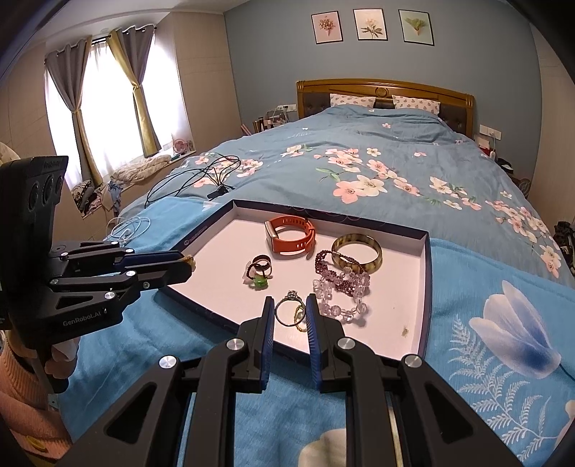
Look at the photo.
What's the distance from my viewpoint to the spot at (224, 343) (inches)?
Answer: 3.1
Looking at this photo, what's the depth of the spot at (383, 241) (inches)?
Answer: 10.3
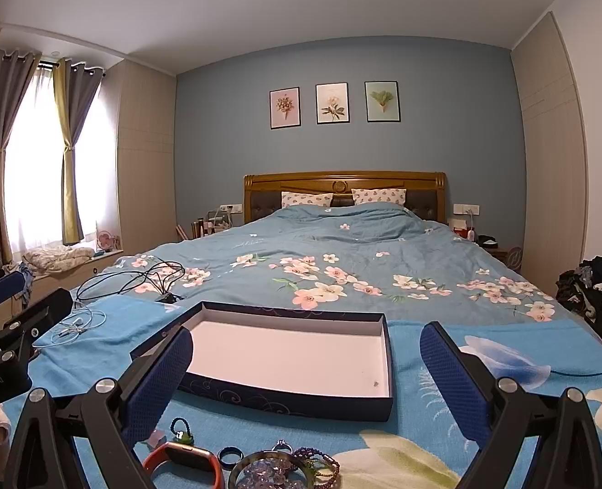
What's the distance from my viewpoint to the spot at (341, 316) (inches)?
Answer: 15.7
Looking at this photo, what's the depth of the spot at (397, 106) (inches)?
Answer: 83.8
